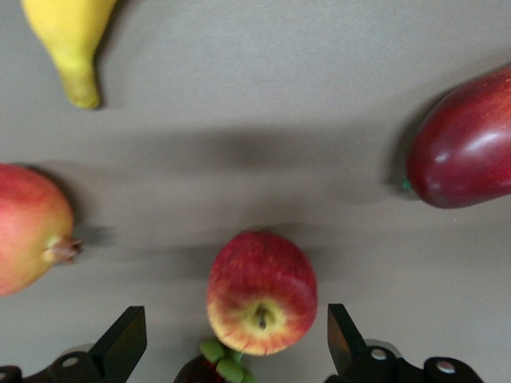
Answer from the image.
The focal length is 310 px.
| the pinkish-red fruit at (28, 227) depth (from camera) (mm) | 171 |
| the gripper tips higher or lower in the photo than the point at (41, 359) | higher |
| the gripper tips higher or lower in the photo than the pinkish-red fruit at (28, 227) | lower |
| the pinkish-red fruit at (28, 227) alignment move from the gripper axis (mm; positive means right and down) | [-118, -43] |
